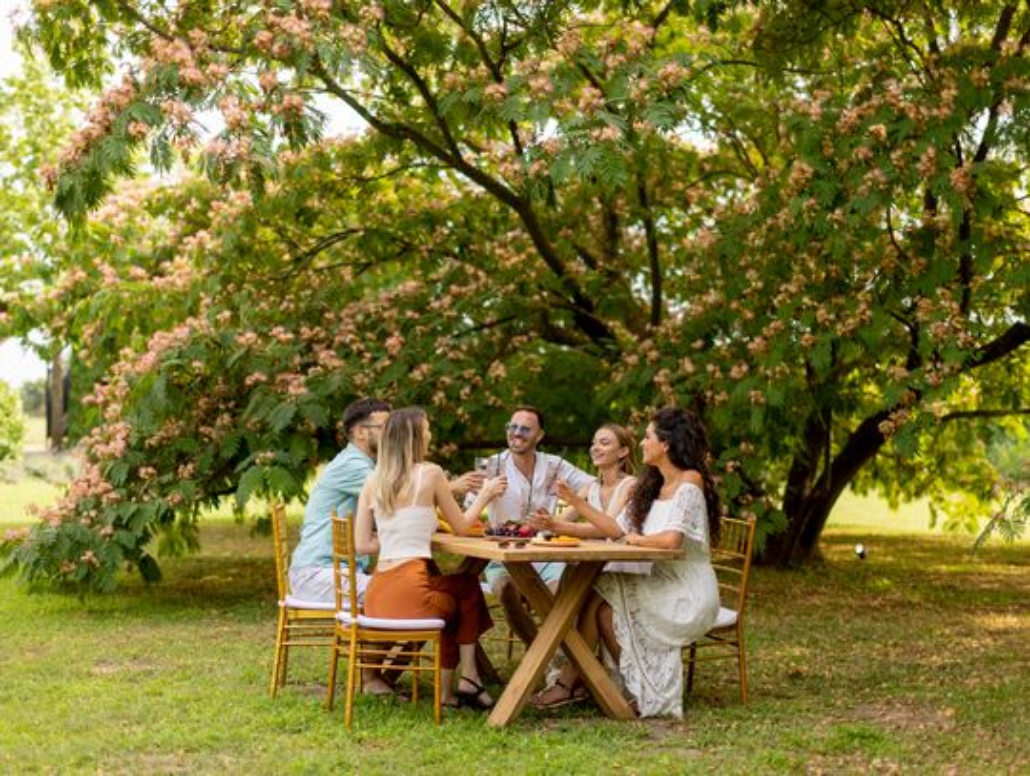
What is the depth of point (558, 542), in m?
6.932
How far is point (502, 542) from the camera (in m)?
6.930
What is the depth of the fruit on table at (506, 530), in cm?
741.8
